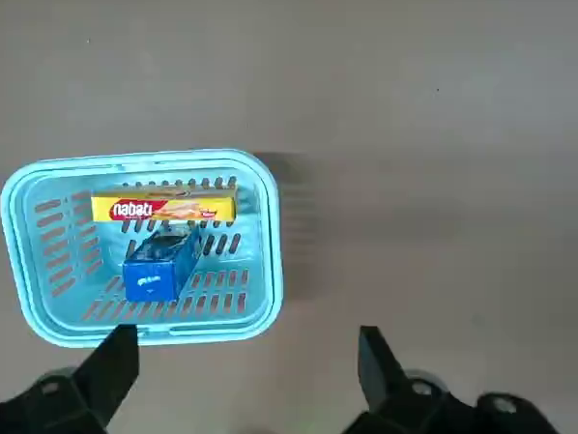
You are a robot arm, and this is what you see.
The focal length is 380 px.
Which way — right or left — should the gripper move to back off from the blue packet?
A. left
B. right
B
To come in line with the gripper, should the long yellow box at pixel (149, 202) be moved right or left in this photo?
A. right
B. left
A
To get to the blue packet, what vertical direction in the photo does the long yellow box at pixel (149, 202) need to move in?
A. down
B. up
A
